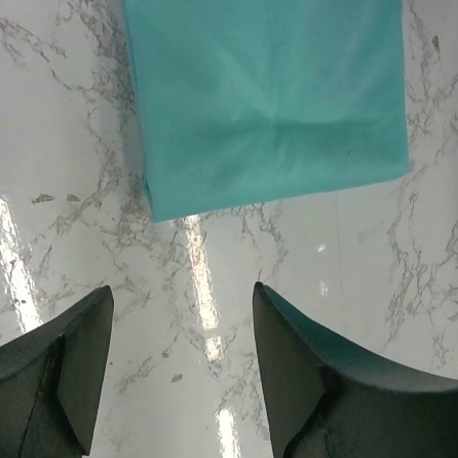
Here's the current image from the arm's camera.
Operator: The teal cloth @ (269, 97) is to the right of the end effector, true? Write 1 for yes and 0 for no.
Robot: 1
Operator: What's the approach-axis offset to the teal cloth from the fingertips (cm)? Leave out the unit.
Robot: 18.8
